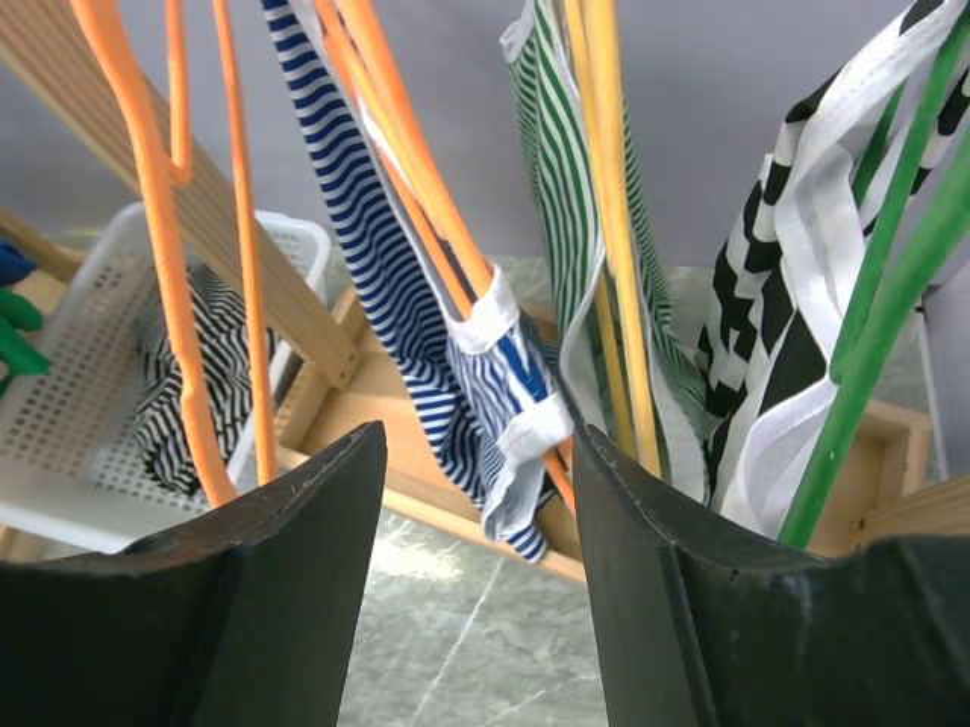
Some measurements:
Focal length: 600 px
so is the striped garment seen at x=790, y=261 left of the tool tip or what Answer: No.
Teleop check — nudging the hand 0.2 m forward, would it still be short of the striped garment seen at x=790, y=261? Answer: No.
